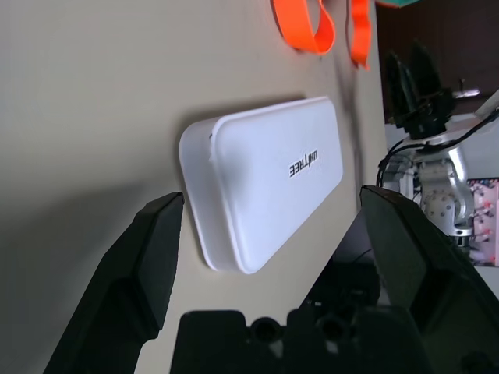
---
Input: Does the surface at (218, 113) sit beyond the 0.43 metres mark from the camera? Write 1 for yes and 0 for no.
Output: 0
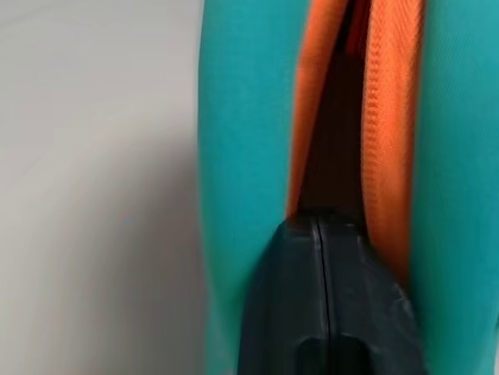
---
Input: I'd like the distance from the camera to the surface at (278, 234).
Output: 0.102 metres
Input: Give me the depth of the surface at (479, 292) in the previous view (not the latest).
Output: 0.067 metres
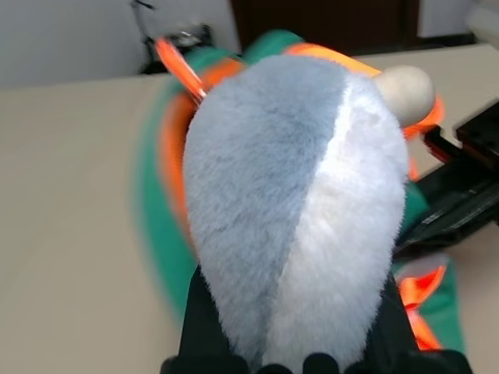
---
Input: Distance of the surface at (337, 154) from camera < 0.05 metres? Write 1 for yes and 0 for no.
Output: 0
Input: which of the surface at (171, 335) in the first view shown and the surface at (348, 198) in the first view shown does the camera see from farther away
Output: the surface at (348, 198) in the first view shown
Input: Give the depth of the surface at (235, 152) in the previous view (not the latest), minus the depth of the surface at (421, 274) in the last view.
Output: -0.149 metres
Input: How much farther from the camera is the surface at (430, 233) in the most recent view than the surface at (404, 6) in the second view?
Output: 0.137 metres
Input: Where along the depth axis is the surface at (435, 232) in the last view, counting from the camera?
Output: 0.223 metres
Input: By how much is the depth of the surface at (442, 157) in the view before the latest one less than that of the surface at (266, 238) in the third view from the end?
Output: 0.100 metres
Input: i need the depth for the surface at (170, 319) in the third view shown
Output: 0.386 metres
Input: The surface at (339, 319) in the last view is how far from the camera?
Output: 0.077 metres
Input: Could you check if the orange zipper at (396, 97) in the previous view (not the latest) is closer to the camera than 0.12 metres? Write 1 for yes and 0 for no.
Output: 1
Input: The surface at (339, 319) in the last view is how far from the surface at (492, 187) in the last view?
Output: 0.194 metres
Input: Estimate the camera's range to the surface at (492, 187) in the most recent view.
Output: 0.228 metres
